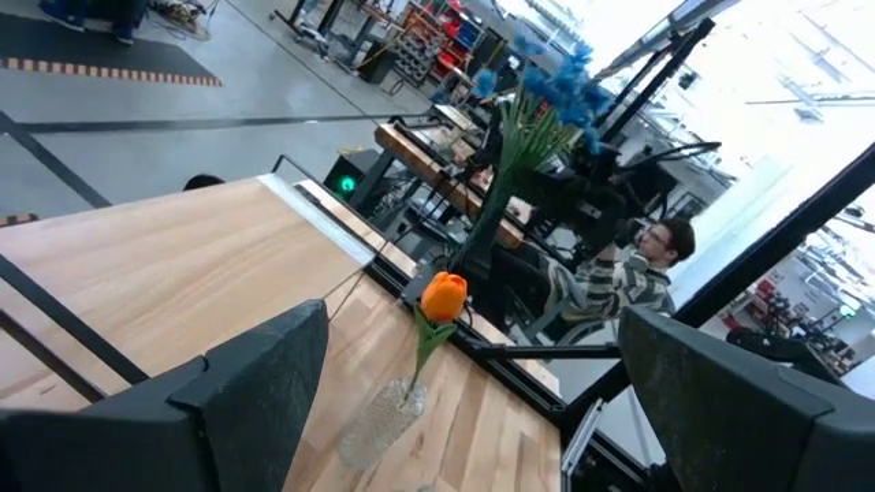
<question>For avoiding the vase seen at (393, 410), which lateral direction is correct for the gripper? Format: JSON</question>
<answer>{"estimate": "right"}</answer>
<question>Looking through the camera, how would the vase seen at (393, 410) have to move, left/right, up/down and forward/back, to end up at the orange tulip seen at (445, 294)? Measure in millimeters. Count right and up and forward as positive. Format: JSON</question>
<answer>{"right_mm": 58, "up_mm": 147, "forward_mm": -136}</answer>
